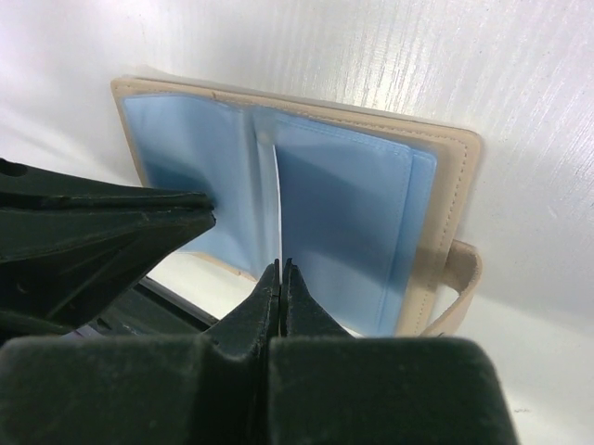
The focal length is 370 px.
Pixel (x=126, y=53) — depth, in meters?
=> 0.166 m.
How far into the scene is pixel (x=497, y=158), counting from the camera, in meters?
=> 0.114 m.
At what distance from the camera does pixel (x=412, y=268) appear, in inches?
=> 5.8 in.
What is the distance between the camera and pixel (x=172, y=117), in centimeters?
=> 16.7 cm.
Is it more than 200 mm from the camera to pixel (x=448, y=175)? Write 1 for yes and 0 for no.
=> 0
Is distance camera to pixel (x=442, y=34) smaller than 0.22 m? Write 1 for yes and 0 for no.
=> 1
